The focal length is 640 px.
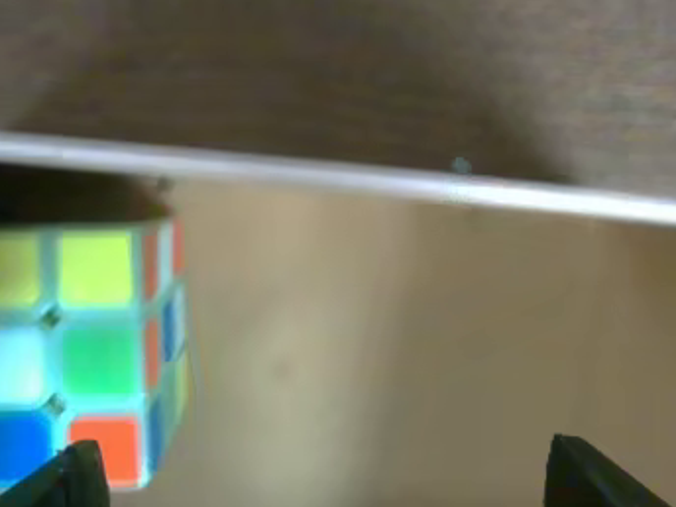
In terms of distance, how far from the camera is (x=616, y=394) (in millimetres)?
205

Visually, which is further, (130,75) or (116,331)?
(130,75)

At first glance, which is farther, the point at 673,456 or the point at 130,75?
the point at 673,456

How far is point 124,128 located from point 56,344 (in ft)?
0.225

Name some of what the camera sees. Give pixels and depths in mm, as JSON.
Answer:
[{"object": "colour cube", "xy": [22, 352], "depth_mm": 147}]

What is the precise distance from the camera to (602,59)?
194mm

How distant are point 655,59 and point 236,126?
0.128 metres

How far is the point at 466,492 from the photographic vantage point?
0.666ft

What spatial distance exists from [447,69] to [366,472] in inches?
4.93

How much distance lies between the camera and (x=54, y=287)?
0.146 meters

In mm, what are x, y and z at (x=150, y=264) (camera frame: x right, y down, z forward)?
(-47, 3, 157)

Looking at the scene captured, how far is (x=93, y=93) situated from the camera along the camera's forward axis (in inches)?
7.15

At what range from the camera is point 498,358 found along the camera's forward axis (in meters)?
0.199

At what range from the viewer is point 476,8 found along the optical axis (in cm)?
18.9

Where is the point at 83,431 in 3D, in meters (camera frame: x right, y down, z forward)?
(-0.060, 0.042, 0.148)

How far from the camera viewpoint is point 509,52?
7.53 inches

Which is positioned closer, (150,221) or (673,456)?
(150,221)

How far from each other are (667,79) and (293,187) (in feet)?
0.388
